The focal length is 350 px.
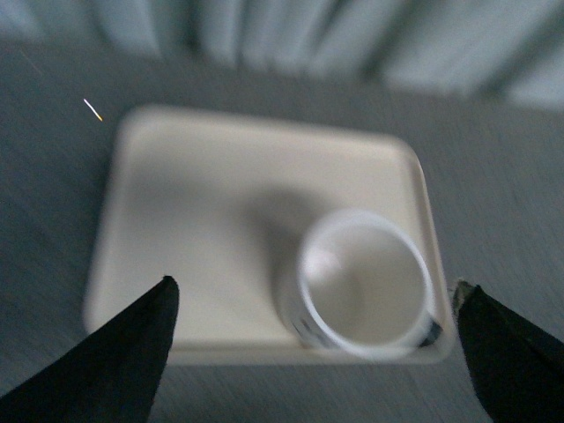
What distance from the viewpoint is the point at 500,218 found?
0.379 m

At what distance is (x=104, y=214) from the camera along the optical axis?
273 millimetres

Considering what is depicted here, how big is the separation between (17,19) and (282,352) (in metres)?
0.371

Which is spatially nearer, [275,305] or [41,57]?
[275,305]

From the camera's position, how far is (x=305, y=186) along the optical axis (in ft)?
1.075

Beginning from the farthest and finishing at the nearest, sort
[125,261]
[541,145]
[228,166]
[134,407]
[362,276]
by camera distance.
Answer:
[541,145]
[228,166]
[362,276]
[125,261]
[134,407]

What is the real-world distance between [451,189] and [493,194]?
0.057m

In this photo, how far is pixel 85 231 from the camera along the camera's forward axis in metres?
0.265

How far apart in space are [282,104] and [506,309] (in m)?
0.305

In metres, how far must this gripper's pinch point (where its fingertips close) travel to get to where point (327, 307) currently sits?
0.195

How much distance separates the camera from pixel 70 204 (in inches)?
10.62

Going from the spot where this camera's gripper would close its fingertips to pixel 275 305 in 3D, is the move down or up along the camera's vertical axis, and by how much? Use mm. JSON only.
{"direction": "down", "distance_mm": 49}

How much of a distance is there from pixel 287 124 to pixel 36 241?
0.768 feet

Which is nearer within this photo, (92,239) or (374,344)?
(374,344)

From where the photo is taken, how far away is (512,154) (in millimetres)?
424

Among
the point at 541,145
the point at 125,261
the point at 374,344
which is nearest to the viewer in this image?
the point at 374,344

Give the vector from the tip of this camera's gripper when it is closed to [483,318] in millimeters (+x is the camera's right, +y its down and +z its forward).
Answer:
(41, 4, -15)

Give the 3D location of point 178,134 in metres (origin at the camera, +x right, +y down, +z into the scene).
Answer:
(-0.092, -0.074, 0.314)

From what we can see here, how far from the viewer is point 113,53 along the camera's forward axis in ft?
1.073

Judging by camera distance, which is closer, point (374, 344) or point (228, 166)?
point (374, 344)

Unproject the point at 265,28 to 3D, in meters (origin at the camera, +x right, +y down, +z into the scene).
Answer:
(-0.016, -0.193, 0.358)

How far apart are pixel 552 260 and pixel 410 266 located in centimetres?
23.9

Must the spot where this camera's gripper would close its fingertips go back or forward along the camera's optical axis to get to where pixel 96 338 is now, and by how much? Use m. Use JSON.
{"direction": "back", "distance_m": 0.028}

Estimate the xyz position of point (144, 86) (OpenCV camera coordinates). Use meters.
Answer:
(-0.126, -0.120, 0.323)

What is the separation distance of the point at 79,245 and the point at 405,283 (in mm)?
242

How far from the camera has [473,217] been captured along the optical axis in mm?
370
